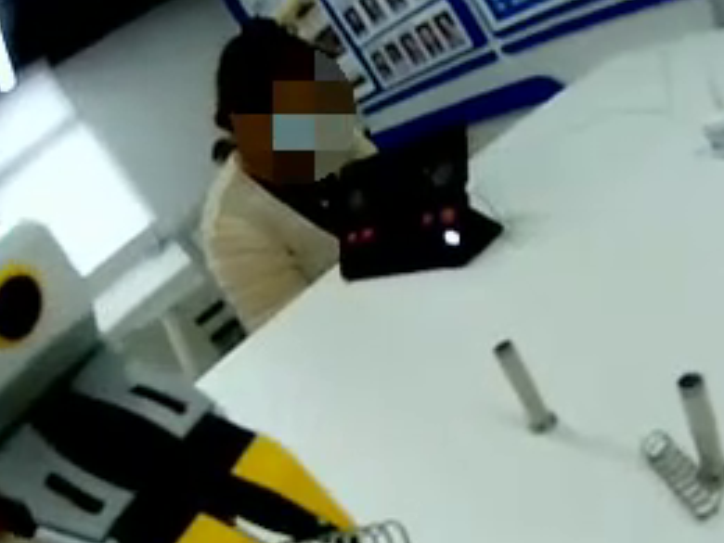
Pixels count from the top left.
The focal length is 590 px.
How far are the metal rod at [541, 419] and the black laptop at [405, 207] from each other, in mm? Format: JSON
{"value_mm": 383}

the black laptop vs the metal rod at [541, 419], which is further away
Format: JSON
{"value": "black laptop"}

